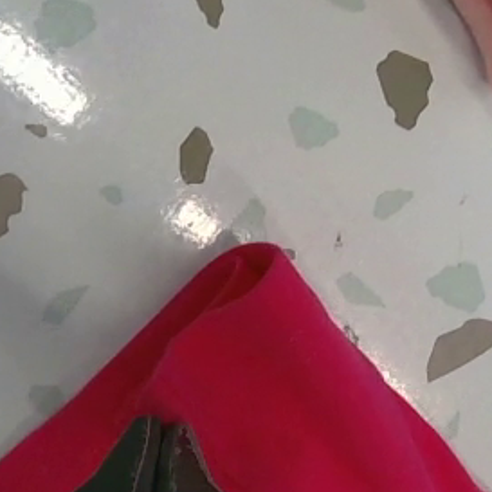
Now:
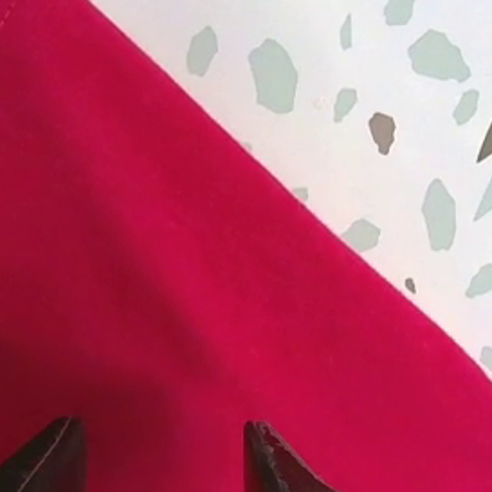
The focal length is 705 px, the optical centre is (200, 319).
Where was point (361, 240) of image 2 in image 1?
out of view
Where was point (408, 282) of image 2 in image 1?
out of view
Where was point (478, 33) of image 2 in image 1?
out of view
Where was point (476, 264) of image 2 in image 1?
out of view
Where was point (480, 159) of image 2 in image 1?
out of view
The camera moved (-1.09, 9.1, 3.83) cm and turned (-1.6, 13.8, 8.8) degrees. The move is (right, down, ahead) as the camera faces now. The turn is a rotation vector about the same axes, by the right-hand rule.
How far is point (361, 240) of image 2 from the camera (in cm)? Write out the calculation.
Same point in image 1: out of view, so can't triangulate
Depth ≈ 19.2 cm
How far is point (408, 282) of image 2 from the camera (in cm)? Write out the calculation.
Same point in image 1: out of view, so can't triangulate
Depth ≈ 20.1 cm
